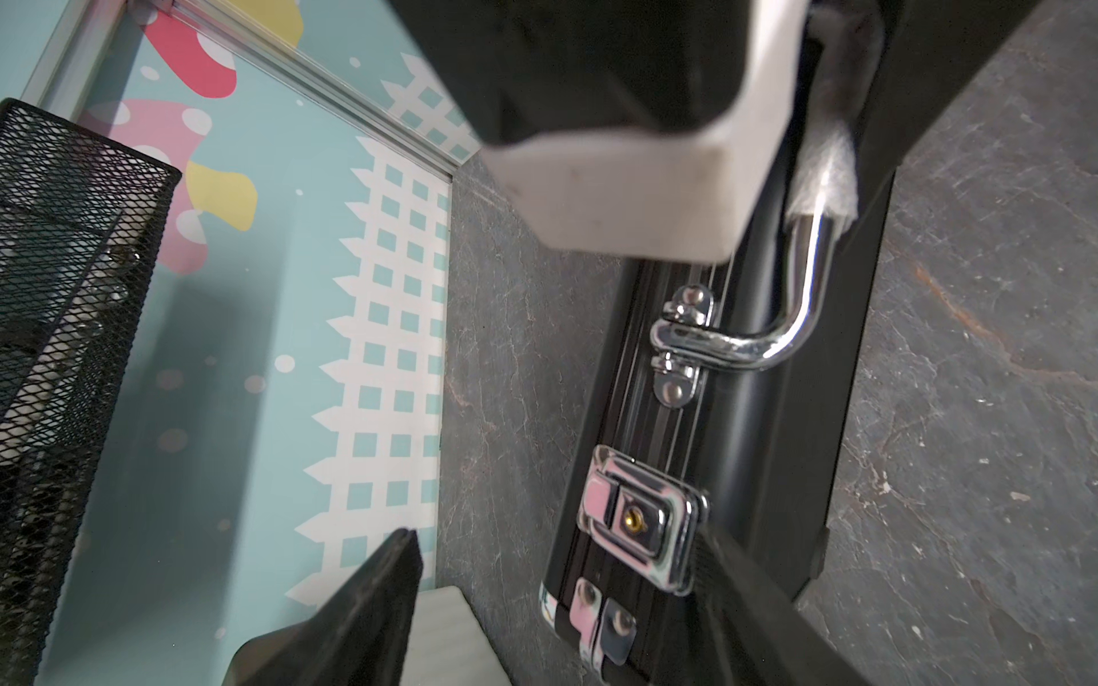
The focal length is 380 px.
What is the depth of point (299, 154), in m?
0.555
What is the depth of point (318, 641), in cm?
6.1
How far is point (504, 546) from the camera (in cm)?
43.4
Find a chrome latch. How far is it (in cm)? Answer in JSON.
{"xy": [642, 513], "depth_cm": 10.7}
